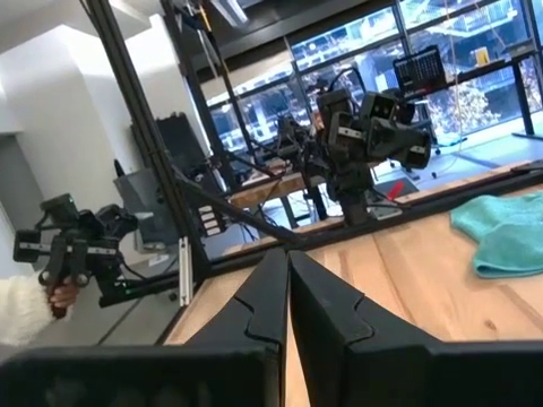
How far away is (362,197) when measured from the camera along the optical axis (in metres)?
0.77

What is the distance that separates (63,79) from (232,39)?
186.5 centimetres

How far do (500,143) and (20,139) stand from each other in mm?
5133

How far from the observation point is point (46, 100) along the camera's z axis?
3.90 meters

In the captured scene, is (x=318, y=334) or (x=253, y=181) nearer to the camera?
(x=318, y=334)

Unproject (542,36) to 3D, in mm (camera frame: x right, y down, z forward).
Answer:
(2731, -1684, 3776)

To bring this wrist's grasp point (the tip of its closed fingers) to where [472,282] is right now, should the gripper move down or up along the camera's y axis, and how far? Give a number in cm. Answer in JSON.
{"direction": "down", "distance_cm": 8.2}

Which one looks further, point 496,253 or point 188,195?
point 188,195

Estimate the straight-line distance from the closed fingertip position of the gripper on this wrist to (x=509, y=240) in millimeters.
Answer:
482

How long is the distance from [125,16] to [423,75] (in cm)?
332.4

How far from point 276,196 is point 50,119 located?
3358mm

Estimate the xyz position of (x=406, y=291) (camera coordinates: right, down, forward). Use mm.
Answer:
(183, 119, 506)

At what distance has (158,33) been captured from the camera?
4.08 m

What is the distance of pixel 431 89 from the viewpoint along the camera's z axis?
383.7 centimetres

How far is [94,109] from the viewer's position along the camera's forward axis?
3.88 m

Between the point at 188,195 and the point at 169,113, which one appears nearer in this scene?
the point at 188,195

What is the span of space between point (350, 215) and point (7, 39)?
4.57 meters

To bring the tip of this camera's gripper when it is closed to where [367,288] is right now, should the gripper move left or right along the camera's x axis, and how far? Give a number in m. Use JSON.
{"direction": "right", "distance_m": 0.133}

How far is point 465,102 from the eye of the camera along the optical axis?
153.19 inches

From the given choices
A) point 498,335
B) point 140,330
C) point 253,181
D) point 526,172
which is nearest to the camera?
point 498,335

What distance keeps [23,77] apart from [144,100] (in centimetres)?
409.6

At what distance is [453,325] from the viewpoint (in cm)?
41.0

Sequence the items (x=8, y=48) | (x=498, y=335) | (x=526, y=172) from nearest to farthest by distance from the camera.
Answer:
(x=498, y=335)
(x=526, y=172)
(x=8, y=48)

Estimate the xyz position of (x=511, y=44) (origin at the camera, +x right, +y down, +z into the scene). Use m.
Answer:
(2.443, -1.617, 3.797)

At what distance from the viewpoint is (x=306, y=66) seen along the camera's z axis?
4.04m

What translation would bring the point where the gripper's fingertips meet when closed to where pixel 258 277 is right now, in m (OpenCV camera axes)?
(-0.010, -0.001, -0.024)

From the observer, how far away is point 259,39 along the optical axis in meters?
4.03
